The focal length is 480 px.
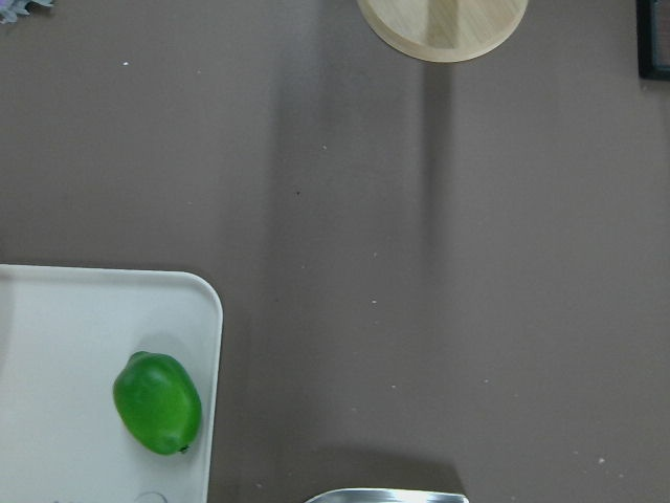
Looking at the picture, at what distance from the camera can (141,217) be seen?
1.246ft

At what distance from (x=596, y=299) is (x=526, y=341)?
0.065m

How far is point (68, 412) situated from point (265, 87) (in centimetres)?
29.1

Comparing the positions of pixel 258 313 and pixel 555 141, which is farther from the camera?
pixel 555 141

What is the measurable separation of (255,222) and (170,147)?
0.094 m

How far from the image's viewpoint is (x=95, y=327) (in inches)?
14.30

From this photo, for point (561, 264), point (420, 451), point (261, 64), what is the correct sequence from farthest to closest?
point (261, 64) > point (561, 264) > point (420, 451)

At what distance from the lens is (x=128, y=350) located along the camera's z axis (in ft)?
1.184

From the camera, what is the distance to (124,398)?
31.3 centimetres

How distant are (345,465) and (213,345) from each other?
0.131m

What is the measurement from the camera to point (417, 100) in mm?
399

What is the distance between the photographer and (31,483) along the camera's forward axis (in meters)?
0.344

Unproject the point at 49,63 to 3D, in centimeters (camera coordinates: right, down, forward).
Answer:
(-23.8, -15.5, 40.0)

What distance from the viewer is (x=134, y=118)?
0.393m

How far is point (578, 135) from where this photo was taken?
0.396 metres

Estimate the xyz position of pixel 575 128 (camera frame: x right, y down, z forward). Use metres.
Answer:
(0.196, -0.100, 0.397)

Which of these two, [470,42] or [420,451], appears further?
[470,42]

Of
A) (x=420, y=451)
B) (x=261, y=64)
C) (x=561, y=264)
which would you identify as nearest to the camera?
(x=420, y=451)

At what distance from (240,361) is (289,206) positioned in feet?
0.406

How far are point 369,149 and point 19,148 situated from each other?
0.922 ft

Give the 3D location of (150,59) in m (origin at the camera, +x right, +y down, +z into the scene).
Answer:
(-0.155, -0.158, 0.402)

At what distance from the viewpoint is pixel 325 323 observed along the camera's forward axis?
368 mm

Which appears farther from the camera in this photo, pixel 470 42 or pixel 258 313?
pixel 470 42
